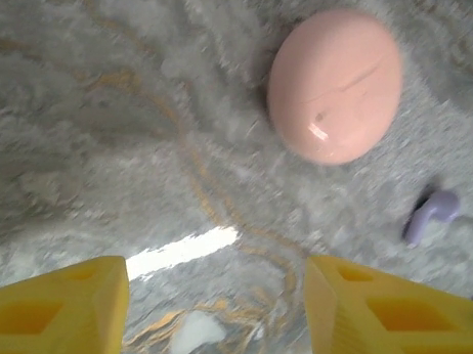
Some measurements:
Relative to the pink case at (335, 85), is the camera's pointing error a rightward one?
No
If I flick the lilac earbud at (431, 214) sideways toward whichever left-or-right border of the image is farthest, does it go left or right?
Left
